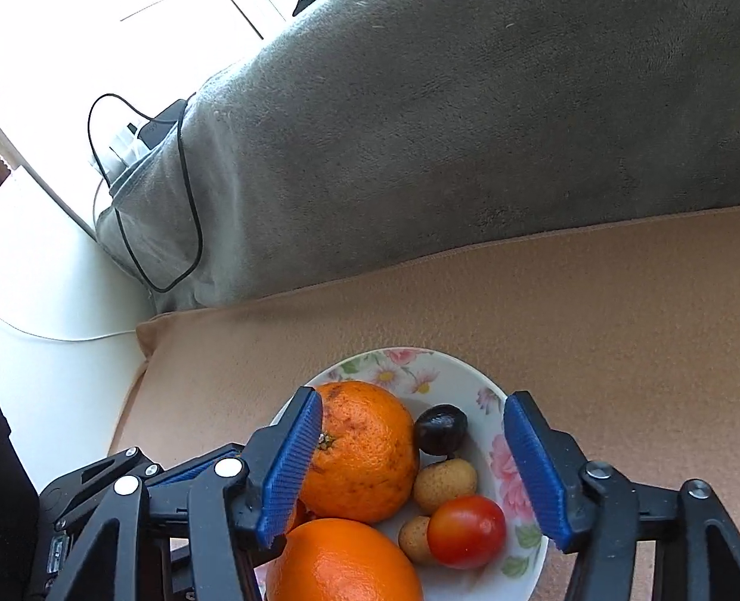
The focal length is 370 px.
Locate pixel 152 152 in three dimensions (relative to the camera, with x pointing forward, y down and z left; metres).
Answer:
(0.265, -0.129, 0.195)

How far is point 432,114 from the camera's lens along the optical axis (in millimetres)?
156

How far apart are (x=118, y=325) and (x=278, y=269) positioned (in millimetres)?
392

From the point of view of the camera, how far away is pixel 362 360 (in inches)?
8.30

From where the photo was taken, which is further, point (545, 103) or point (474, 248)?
point (474, 248)

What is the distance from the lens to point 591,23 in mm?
95

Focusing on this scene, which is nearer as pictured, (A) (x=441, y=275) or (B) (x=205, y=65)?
(A) (x=441, y=275)

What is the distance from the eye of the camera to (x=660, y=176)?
14.0 cm

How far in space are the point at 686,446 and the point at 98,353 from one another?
25.83 inches

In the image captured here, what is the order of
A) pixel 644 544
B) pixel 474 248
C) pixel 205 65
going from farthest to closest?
pixel 205 65, pixel 474 248, pixel 644 544

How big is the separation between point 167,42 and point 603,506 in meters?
0.973

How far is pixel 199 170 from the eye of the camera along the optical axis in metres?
0.245

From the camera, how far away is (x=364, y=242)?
0.242 meters

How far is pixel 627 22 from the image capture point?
0.087 metres

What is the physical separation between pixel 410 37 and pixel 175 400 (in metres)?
0.434

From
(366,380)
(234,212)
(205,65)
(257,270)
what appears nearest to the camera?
(366,380)

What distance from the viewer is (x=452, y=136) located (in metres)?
0.164

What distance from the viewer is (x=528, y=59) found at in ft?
0.395

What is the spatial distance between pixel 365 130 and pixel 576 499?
17.7 centimetres

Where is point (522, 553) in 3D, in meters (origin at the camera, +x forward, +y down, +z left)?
(0.105, 0.096, -0.054)

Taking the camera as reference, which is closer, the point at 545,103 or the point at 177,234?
the point at 545,103

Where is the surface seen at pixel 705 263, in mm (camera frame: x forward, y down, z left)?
(131, -20, -173)

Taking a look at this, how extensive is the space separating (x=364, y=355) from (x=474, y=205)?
107 millimetres
